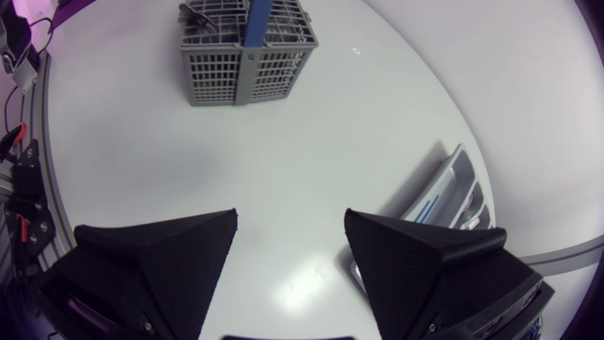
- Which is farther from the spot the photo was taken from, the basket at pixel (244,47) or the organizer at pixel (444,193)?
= organizer
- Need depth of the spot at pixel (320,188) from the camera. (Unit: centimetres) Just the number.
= 29.0
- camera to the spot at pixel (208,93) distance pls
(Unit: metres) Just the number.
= 0.247
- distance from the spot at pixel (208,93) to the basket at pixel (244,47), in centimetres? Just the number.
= 9.5
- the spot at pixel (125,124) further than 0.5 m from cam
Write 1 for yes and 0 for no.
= 0
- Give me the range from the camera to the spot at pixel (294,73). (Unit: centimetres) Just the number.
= 25.2
